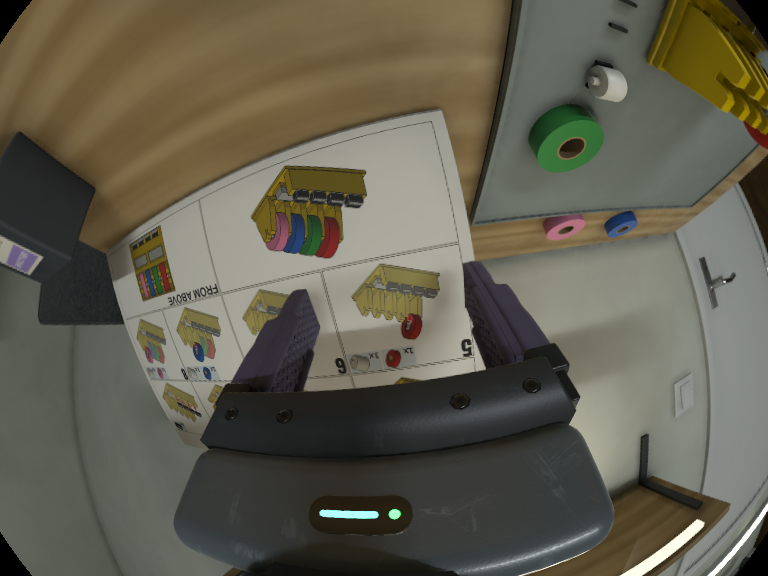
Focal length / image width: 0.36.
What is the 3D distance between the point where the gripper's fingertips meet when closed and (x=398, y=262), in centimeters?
4.3

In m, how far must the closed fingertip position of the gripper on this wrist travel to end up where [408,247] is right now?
0.048

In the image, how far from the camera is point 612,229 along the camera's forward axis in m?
0.340

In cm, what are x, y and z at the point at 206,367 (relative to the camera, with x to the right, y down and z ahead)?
(-18.7, 8.4, 23.8)

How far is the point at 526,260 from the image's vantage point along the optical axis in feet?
1.564

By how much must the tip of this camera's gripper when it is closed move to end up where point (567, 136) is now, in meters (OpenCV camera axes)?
(0.137, -0.120, -0.001)

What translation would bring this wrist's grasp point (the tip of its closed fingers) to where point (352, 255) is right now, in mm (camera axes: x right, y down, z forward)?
(-24, -28, 38)

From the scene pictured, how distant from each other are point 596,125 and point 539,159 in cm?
5.9

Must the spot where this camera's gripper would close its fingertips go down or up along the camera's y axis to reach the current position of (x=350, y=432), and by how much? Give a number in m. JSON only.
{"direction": "down", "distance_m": 0.027}

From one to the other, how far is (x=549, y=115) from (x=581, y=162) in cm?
6.2

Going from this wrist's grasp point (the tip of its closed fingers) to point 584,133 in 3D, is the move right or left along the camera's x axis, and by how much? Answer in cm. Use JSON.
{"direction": "right", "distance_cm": 15.2}

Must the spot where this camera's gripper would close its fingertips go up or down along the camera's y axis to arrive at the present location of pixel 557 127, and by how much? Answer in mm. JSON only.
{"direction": "up", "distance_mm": 121}

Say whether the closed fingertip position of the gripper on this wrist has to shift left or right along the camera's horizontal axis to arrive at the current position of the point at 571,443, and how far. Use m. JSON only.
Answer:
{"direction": "right", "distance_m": 0.035}

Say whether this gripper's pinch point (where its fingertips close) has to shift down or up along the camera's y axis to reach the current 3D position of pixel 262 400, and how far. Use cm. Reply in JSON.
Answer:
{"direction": "down", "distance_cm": 2.6}

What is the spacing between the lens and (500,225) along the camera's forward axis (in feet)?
1.139

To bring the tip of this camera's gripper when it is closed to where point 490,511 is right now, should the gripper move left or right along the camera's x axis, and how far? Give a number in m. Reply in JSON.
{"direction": "right", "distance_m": 0.016}

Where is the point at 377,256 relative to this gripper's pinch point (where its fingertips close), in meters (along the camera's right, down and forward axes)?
(-0.006, -0.027, 0.036)

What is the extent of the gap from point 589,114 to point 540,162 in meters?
0.062

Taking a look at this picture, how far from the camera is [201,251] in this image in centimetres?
20.6

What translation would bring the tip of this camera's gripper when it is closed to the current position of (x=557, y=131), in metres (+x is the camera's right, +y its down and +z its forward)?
(0.125, -0.119, -0.005)
